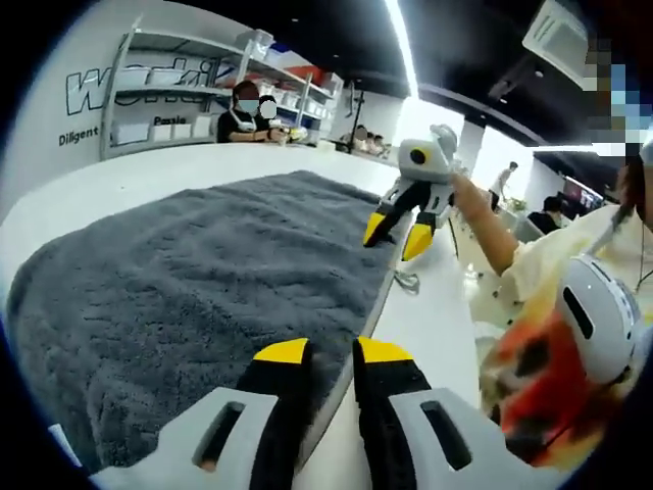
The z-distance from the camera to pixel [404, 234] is 35.2 cm.
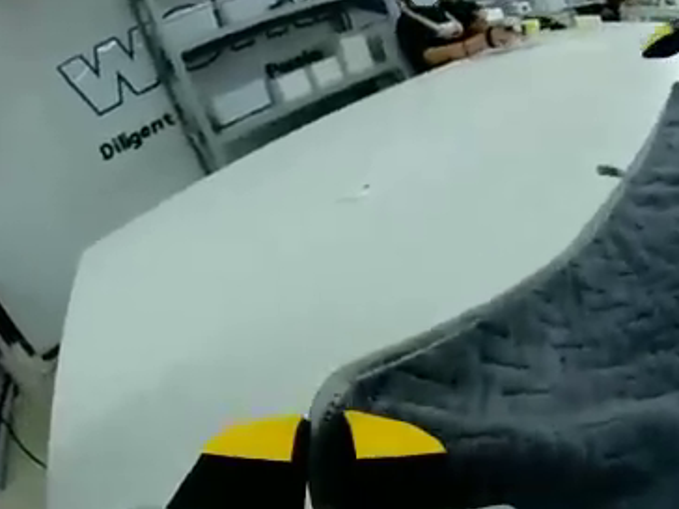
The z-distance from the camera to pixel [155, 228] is 74.9 cm.
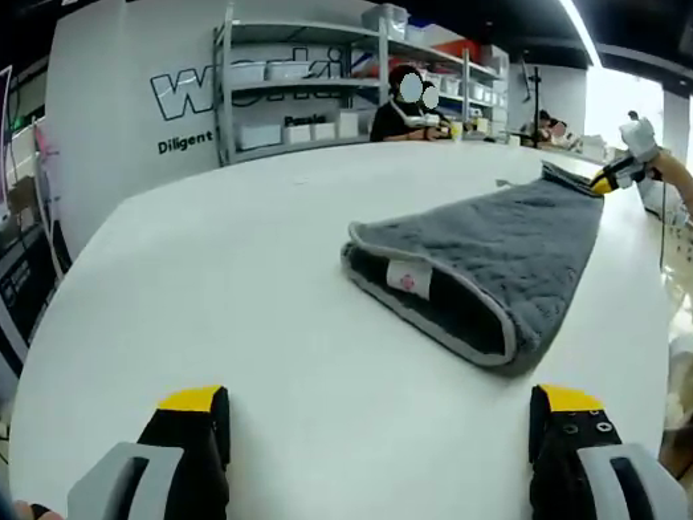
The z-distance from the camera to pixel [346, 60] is 257.7 cm.
